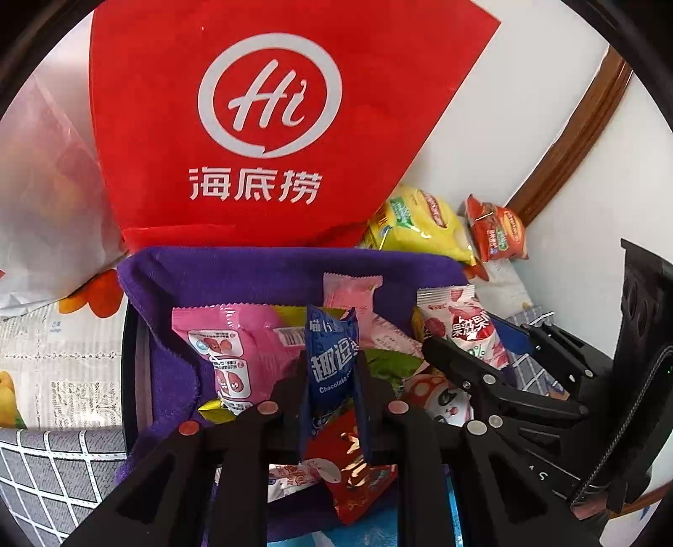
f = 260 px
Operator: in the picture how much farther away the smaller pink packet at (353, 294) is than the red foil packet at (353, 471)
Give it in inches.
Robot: roughly 3.9 inches
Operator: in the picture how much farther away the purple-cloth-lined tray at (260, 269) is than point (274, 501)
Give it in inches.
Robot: roughly 3.6 inches
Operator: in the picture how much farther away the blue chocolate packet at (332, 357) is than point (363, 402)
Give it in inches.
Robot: roughly 0.9 inches
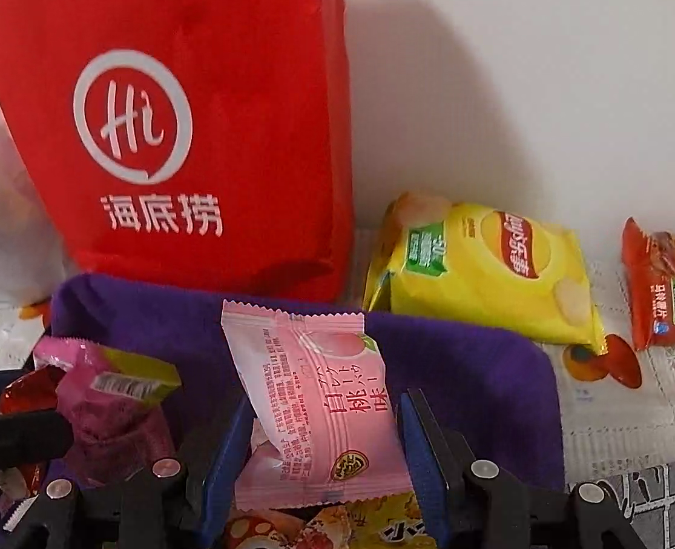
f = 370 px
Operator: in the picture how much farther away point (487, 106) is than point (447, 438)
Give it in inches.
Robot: roughly 7.0 inches
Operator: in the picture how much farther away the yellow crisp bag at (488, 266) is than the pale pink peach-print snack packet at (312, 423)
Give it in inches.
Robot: roughly 5.8 inches
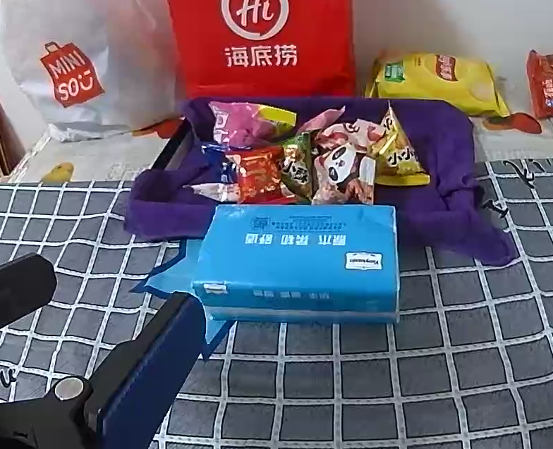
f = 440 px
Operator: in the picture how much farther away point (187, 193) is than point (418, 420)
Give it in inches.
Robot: roughly 8.3 inches
